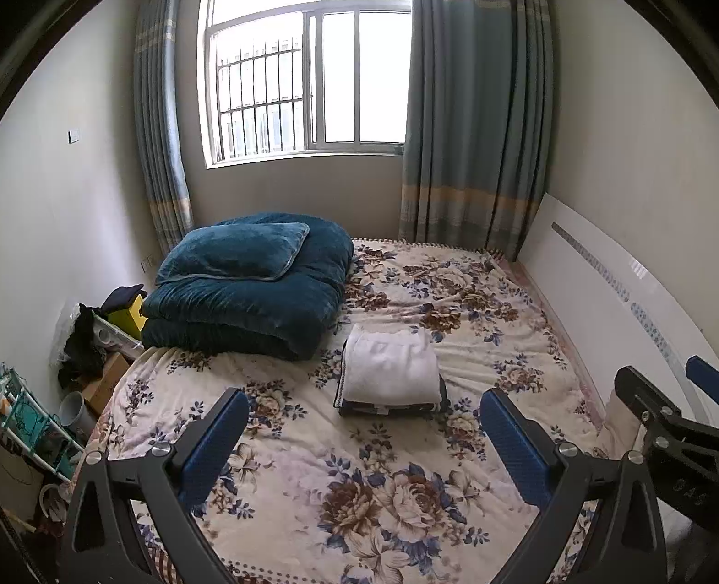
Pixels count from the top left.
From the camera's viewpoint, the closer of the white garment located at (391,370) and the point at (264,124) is the white garment located at (391,370).
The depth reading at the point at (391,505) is 54 cm.
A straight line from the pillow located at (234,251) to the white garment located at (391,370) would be 76 cm long.
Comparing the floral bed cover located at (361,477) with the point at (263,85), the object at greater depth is the point at (263,85).
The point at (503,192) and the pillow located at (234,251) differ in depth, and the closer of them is the pillow located at (234,251).
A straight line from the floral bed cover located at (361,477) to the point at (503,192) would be 165 cm long.
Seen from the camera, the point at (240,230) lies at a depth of 116 cm.
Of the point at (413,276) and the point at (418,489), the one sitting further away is the point at (413,276).
